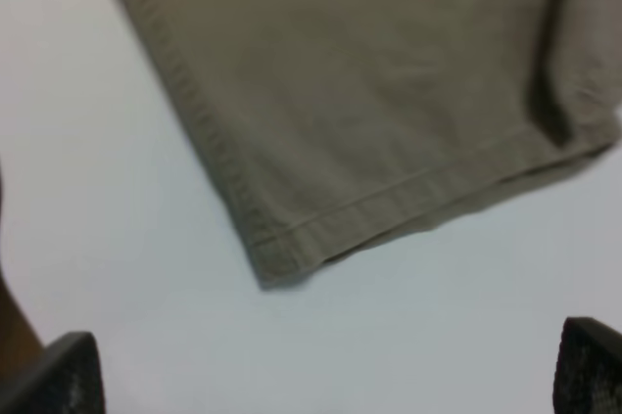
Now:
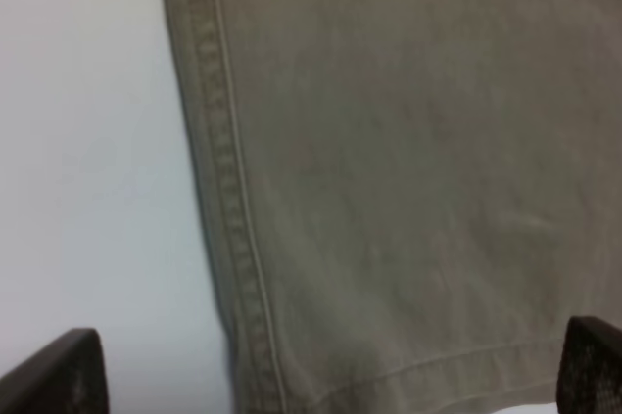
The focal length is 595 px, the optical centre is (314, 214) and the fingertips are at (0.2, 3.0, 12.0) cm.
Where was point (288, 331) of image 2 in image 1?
[261, 181]
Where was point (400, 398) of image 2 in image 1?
[361, 221]
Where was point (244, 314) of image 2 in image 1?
[228, 176]
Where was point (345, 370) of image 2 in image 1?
[311, 204]
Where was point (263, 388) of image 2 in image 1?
[254, 223]
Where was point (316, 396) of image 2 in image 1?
[296, 223]
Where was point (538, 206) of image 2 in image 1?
[414, 56]
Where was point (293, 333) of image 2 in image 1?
[265, 182]
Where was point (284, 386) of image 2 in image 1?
[269, 217]
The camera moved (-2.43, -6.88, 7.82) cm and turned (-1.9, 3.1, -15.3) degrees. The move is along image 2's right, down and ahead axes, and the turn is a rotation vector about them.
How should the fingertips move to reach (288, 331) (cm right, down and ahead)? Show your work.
Same point in image 1: (261, 181)
Lens distortion: small
Without the rotation = (261, 181) rotated by (1.9, -3.1, 15.3) degrees = (242, 144)
Disparity in y = 144 - 331 = -187 px
Pixels from centre = 144 - 214 = -70 px
Depth = (focal length · move down - pixels from centre · move ahead) / disparity = (595 · (-6.88) - (-70) · 7.82) / (-187) = (-4093.6 - (-547.4)) / (-187) = -3546.2 / (-187) = 19.0 cm
Right of the camera = (x - centre x) · depth / focal length = (288 - 314) · 19.0 / 595 = -0.8 cm
Down from the camera = (y - centre y) · depth / focal length = (331 - 214) · 19.0 / 595 = 3.7 cm
Offset = (right, down, depth) - fingertips = (-0.8, 3.7, 19.0) - (0.2, 3.0, 12.0) = (-1.0, 0.7, 7.0) cm
Between the fingers? no
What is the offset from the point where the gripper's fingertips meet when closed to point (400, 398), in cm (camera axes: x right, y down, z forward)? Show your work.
Same point in image 1: (361, 221)
Lens distortion: small
Without the rotation = (361, 221) rotated by (1.9, -3.1, 15.3) degrees = (328, 209)
Disparity in y = 209 - 398 = -189 px
Pixels from centre = 209 - 214 = -5 px
Depth = (focal length · move down - pixels from centre · move ahead) / disparity = (595 · (-6.88) - (-5) · 7.82) / (-189) = (-4093.6 - (-39.1)) / (-189) = -4054.5 / (-189) = 21.5 cm
Right of the camera = (x - centre x) · depth / focal length = (400 - 314) · 21.5 / 595 = 3.1 cm
Down from the camera = (y - centre y) · depth / focal length = (398 - 214) · 21.5 / 595 = 6.6 cm
Offset = (right, down, depth) - fingertips = (3.1, 6.6, 21.5) - (0.2, 3.0, 12.0) = (2.9, 3.6, 9.5) cm
Between the fingers? no
